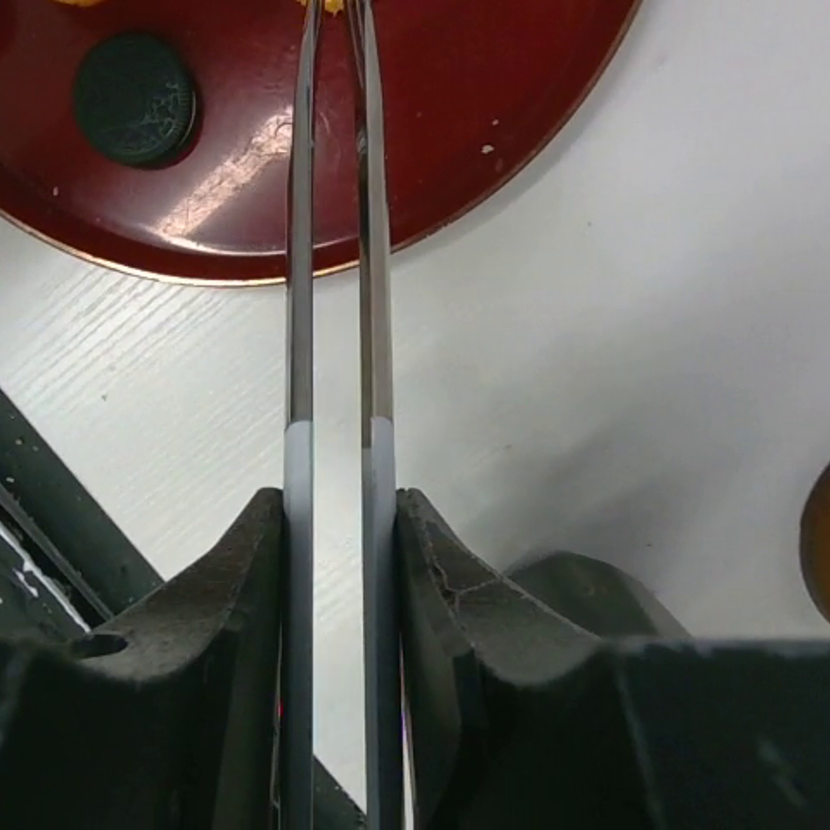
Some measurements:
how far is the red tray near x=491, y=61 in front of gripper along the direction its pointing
19.1 centimetres
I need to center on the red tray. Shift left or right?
right
